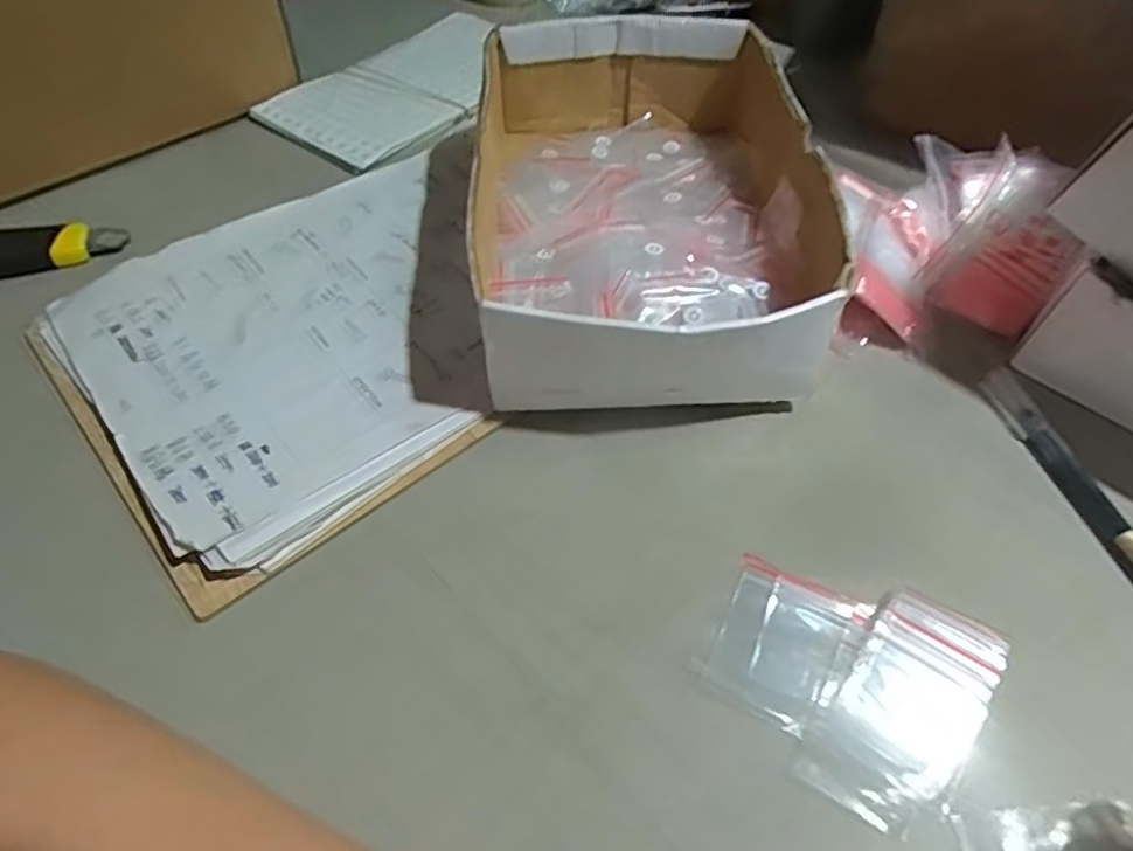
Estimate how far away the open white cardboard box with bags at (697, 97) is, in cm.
37.2
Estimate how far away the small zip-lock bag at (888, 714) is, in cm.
25.0
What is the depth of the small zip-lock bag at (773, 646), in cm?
26.8
